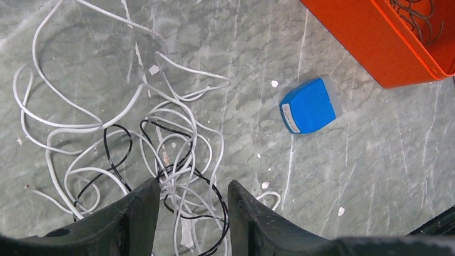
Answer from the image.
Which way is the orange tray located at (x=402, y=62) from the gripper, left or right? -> Right.
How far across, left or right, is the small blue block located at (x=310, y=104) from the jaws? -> Right 10.1 centimeters.
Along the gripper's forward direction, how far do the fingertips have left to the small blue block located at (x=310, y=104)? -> 10.7 centimeters.
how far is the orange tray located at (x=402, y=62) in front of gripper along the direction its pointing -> 15.4 centimeters.
